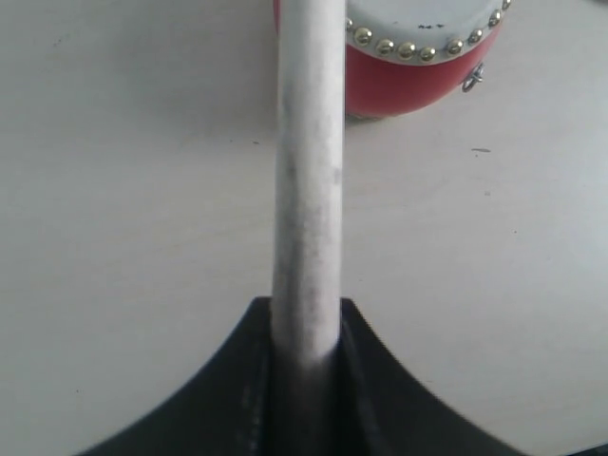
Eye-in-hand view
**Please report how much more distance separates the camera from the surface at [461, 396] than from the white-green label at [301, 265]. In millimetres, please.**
Not visible.

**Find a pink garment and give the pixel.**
Not in frame.

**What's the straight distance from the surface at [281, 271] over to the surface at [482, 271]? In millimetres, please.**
276 millimeters.

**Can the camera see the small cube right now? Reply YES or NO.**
NO.

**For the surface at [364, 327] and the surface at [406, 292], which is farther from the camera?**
The surface at [406, 292].

